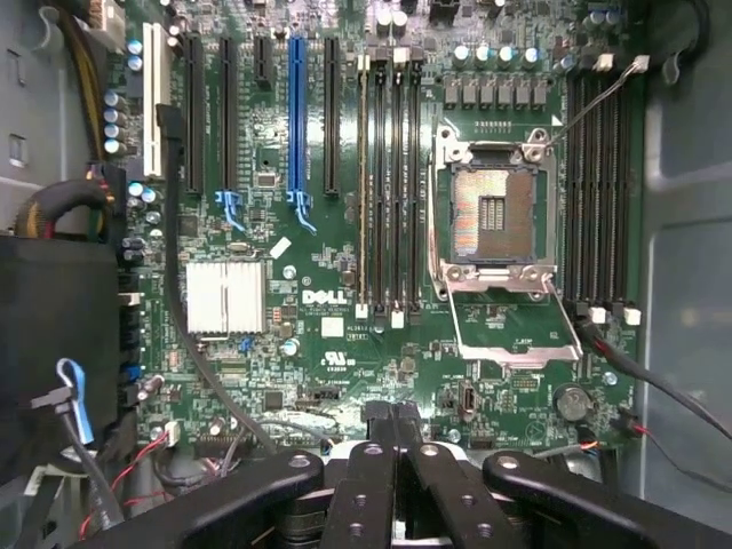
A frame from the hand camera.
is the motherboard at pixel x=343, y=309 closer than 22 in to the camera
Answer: Yes.
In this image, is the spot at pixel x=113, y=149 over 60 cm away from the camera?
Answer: No.
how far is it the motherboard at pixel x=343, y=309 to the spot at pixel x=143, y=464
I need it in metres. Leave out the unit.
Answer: 0.156
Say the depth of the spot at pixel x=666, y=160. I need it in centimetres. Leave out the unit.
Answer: 25.5
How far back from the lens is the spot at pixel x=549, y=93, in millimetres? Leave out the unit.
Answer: 267
